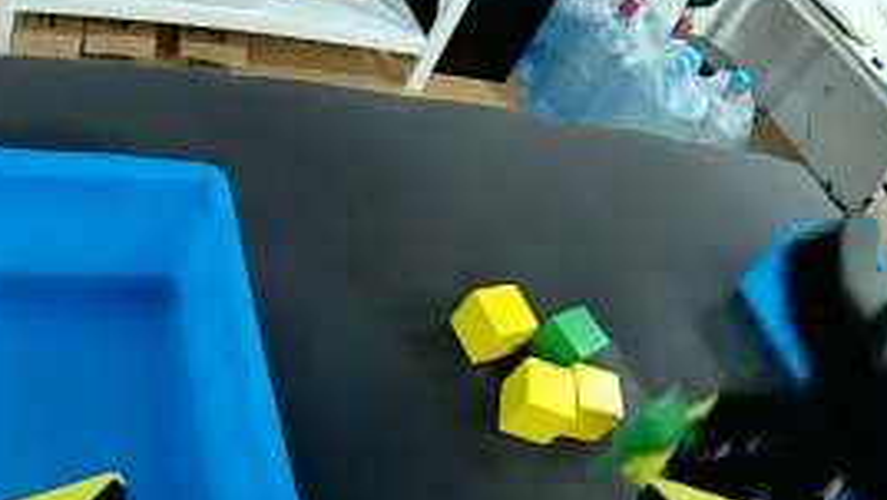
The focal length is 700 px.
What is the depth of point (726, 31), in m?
2.713
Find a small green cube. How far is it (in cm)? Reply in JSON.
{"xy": [570, 336], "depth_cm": 37.8}
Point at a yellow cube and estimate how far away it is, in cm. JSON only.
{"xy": [491, 319], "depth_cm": 36.4}
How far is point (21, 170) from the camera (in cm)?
25.2
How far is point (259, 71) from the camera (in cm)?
168.0
